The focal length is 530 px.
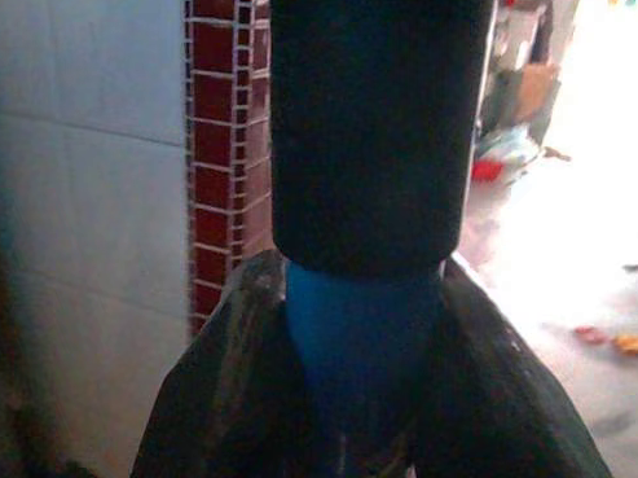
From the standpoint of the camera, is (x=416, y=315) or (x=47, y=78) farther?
(x=47, y=78)

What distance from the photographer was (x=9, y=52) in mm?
606

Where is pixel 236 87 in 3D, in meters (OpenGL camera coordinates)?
(-0.080, 0.146, -0.507)

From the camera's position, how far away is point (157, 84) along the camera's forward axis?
548mm

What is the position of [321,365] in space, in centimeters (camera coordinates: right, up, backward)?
(0.0, -1.6, -6.6)

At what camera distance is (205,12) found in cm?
48.7

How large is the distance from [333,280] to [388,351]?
0.039 feet

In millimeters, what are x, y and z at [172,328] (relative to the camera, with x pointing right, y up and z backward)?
(-190, -116, -678)

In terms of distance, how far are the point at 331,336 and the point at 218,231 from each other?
52.7 cm

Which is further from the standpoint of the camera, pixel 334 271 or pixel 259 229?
pixel 259 229

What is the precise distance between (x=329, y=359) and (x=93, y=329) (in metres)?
0.760

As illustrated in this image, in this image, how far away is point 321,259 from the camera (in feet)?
0.203

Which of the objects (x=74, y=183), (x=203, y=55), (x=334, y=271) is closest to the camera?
(x=334, y=271)

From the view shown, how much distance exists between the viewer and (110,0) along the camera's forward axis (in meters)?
0.531

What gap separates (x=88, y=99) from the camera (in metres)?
0.591

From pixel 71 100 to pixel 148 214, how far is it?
0.156 meters

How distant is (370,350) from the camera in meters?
0.064

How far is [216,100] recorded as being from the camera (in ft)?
1.706

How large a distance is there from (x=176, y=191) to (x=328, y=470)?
549 mm

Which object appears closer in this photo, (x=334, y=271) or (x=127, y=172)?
(x=334, y=271)

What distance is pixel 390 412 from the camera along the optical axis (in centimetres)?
6.9

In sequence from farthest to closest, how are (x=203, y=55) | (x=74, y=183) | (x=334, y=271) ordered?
1. (x=74, y=183)
2. (x=203, y=55)
3. (x=334, y=271)
